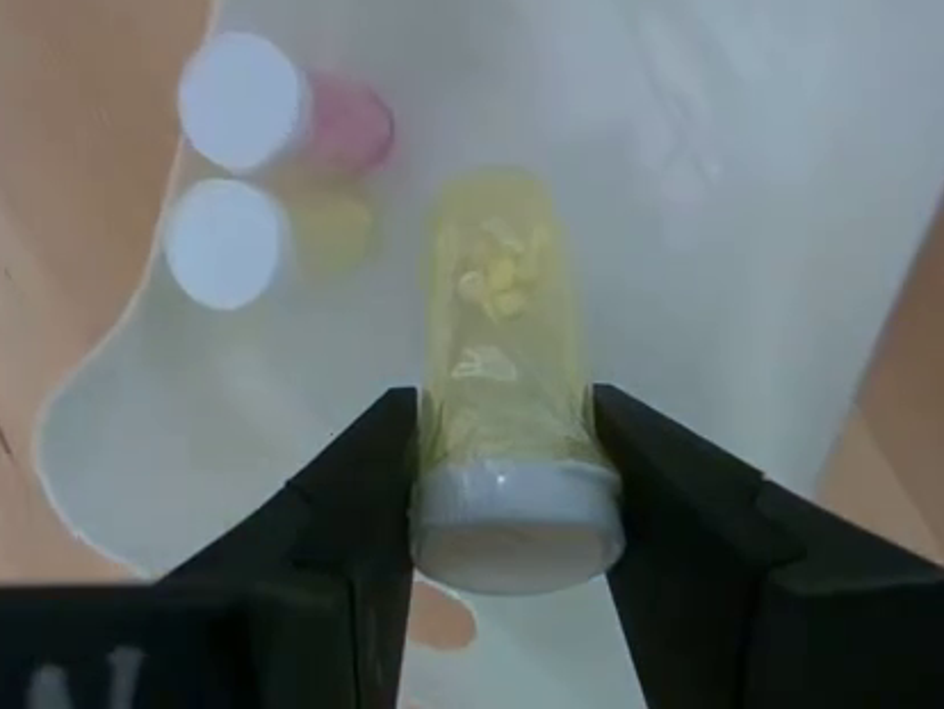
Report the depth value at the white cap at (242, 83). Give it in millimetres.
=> 142 mm.
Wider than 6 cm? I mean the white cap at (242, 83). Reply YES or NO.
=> NO.
